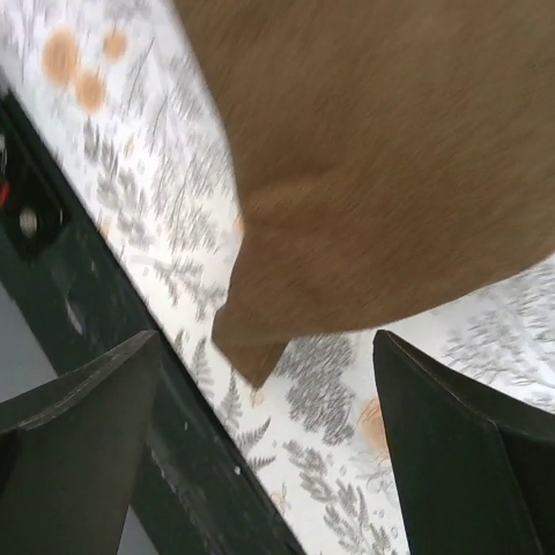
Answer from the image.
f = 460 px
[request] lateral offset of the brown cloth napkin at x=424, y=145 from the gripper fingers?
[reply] 8.4 cm to the right
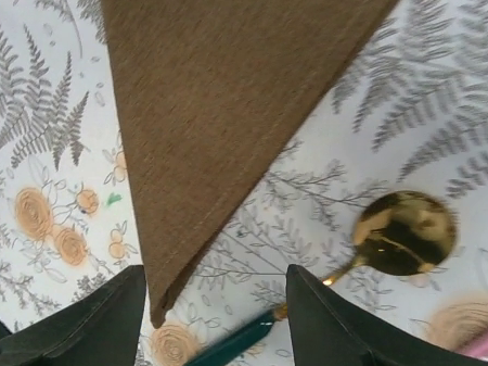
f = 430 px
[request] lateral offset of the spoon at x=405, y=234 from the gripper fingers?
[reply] 7.6 cm to the right
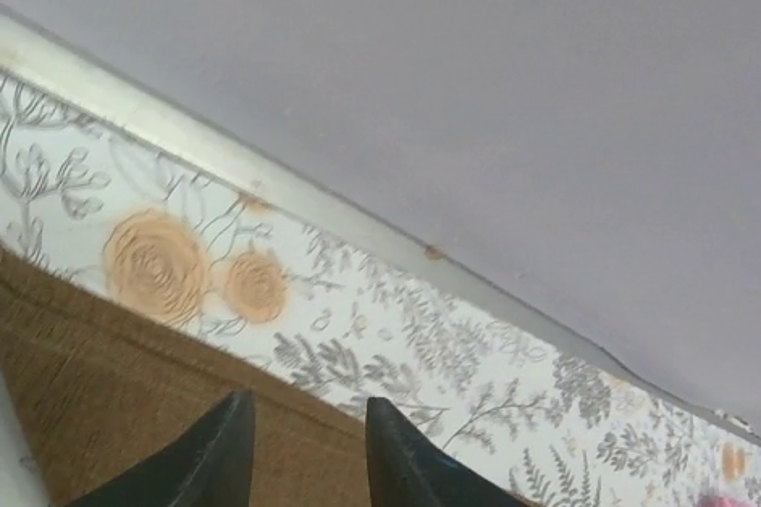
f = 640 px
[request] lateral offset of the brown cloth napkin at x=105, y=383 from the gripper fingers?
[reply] 6.3 cm to the left
